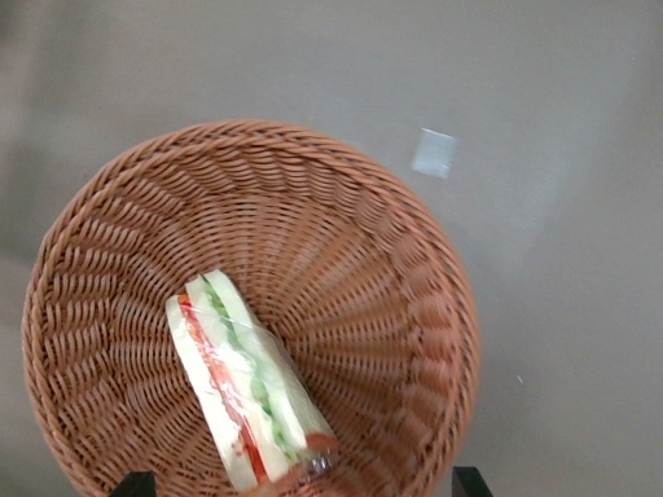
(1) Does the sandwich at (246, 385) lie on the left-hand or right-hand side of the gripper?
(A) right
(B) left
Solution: (B)
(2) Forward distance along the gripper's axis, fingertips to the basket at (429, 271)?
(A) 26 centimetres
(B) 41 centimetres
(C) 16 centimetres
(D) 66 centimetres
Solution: (C)
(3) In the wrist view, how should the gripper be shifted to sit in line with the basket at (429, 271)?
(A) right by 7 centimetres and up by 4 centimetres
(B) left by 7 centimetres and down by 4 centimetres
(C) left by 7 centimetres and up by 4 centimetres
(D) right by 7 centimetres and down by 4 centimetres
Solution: (A)
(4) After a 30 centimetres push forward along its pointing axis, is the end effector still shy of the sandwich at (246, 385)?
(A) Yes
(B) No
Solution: (B)
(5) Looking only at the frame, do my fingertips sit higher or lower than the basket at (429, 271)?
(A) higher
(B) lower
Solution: (B)
